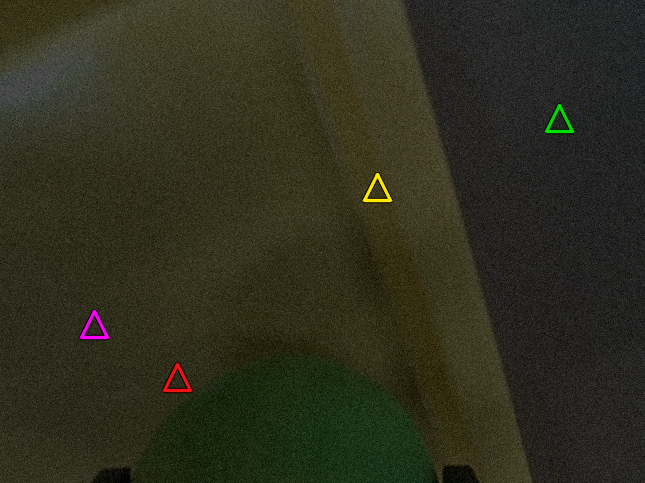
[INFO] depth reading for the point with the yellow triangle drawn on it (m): 0.141
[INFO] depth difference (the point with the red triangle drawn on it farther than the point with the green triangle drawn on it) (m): 0.029
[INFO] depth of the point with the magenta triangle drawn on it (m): 0.180
